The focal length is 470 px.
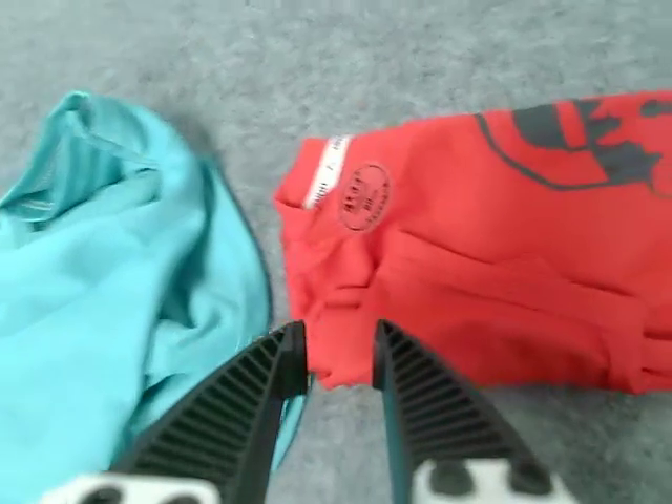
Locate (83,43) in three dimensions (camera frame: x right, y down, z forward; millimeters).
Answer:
(-172, -143, 325)

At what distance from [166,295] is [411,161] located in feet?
0.458

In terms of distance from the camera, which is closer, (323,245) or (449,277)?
(449,277)

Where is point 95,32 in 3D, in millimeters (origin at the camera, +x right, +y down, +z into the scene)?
(-165, -152, 326)

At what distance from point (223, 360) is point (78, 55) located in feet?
0.791

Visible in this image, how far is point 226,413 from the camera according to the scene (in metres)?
0.093

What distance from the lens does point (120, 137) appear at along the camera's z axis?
25.2 centimetres

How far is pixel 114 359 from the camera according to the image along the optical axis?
21.1 centimetres

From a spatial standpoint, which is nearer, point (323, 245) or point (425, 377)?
point (425, 377)

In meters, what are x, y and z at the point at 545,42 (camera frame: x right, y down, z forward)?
(0.114, -0.114, 0.258)

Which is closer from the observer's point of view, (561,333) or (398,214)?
(561,333)

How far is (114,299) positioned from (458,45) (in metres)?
0.224

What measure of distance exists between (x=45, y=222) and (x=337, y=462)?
194 mm

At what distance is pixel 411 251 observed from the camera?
229 mm

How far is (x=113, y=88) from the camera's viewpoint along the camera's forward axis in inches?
12.05

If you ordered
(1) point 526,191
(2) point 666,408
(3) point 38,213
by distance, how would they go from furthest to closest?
(3) point 38,213 > (1) point 526,191 > (2) point 666,408

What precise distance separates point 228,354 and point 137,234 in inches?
2.93

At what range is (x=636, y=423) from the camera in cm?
19.5

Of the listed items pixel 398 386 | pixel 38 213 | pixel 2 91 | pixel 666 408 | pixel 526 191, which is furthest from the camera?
pixel 2 91

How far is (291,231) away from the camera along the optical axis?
0.822 ft

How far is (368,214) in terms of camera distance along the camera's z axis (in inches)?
9.63

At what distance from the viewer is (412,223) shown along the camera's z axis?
237 mm

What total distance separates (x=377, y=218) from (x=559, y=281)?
0.090 metres
